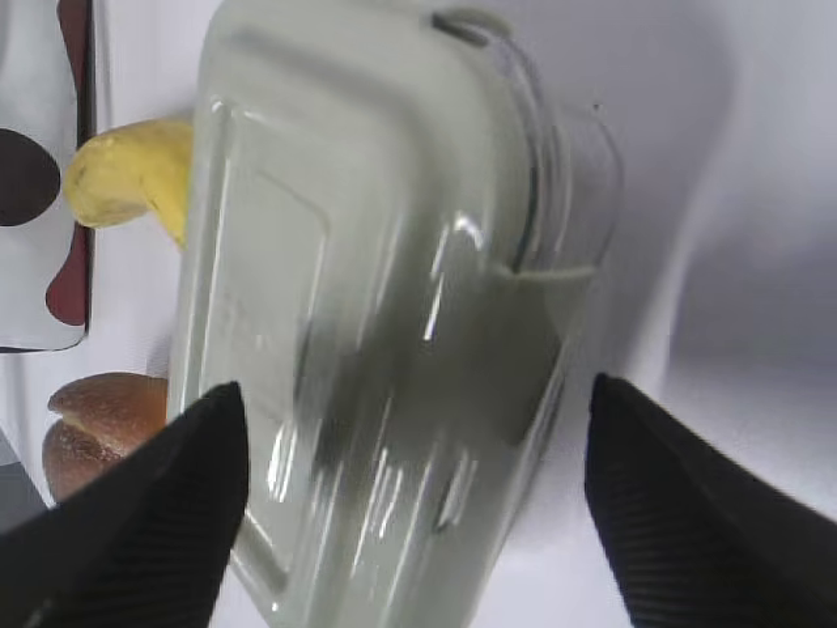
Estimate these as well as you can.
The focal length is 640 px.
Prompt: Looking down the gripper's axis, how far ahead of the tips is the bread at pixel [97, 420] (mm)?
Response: Approximately 128 millimetres

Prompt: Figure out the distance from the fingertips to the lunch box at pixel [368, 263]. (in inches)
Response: Approximately 1.3 inches

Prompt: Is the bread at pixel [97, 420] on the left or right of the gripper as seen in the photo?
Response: Left

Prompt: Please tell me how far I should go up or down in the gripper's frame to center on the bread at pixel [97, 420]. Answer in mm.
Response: Down by 89 millimetres

